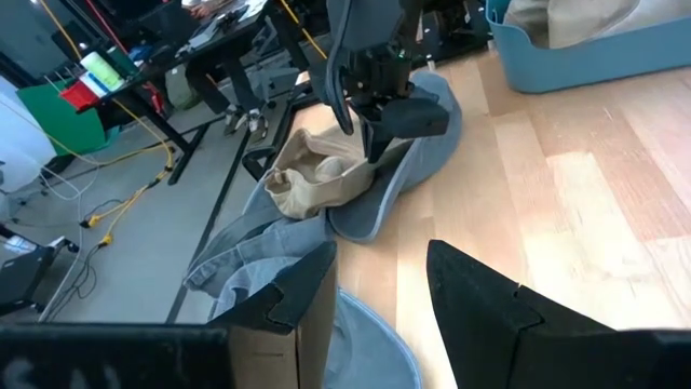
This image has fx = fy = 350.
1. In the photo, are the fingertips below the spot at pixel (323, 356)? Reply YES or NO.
NO
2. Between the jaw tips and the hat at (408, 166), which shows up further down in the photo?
the jaw tips
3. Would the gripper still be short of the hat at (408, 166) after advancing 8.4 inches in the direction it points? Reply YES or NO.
YES
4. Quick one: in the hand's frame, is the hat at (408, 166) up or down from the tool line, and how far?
down by 2.3 inches
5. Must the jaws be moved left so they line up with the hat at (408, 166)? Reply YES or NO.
NO
